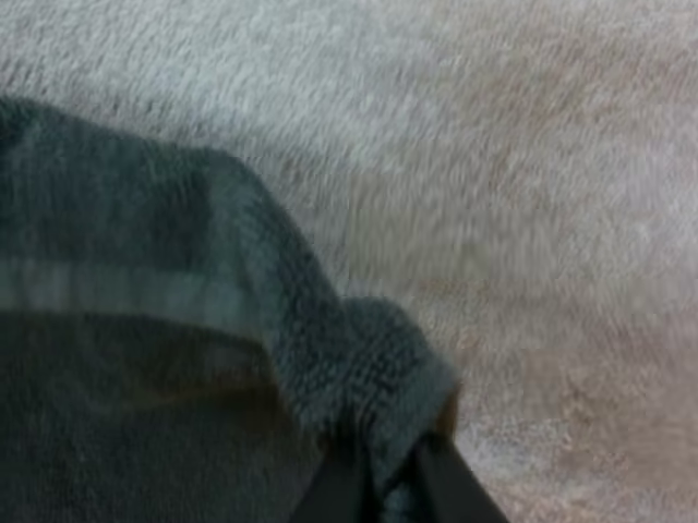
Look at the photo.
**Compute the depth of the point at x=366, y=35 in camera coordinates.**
Roughly 26 cm.

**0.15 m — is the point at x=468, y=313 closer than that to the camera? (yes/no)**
No.

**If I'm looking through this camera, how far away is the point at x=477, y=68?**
Roughly 26 cm.

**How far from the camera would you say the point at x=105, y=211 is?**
Roughly 24 cm.

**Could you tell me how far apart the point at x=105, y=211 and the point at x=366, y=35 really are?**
Roughly 12 cm.

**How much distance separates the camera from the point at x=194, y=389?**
Roughly 24 cm.

